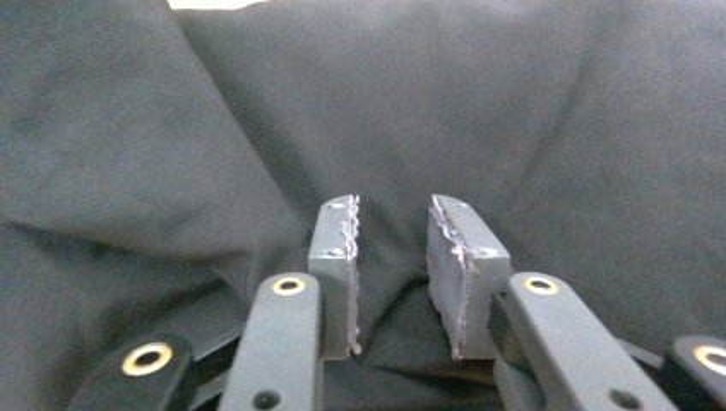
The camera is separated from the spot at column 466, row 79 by 0.139 meters.
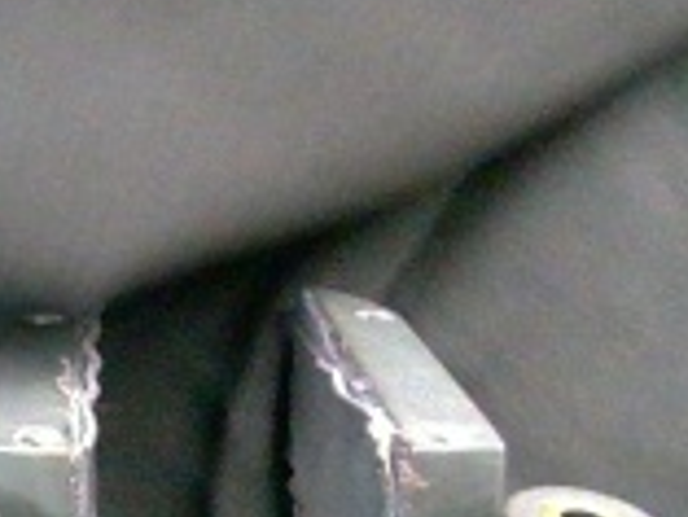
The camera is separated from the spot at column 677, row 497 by 0.125 meters.
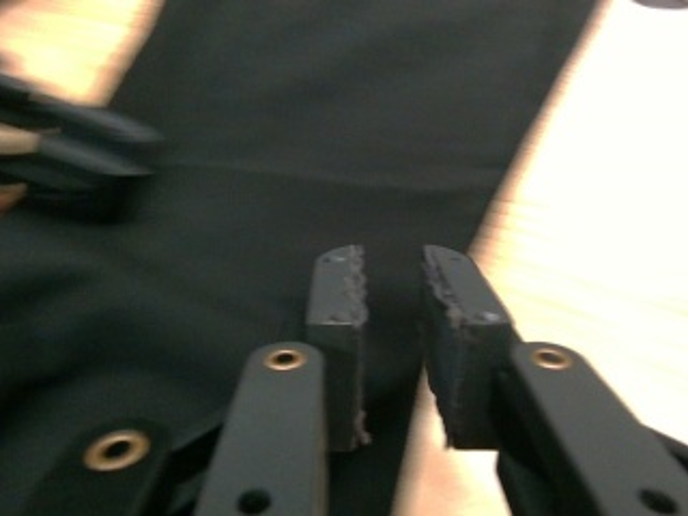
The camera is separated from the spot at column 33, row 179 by 0.160 meters.
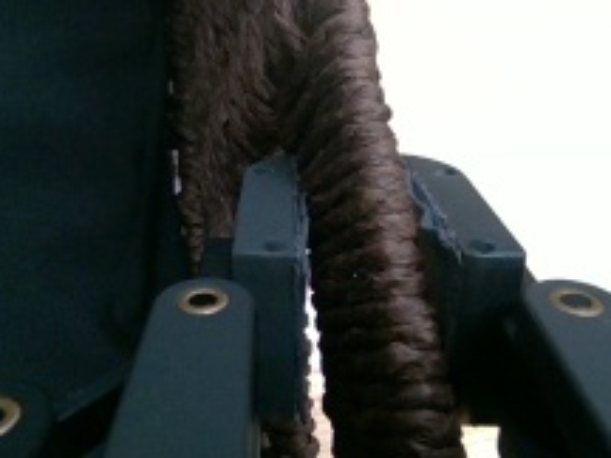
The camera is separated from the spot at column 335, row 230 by 0.089 meters.
